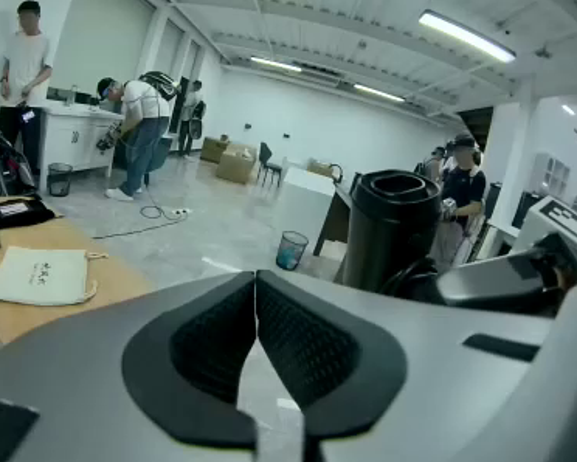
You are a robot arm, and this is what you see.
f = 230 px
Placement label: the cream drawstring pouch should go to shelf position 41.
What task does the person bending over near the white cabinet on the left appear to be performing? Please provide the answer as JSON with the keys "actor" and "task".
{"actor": "person bending over near the white cabinet", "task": "working at the cabinet with a handheld device"}
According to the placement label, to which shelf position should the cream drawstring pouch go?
Shelf position 41
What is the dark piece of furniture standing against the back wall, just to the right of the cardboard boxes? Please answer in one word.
Chair
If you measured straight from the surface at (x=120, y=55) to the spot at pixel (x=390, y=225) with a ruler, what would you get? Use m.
3.78 m
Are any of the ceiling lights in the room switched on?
Yes, ceiling lights in the room are switched on.
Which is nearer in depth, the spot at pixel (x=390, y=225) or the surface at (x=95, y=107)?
The spot at pixel (x=390, y=225)
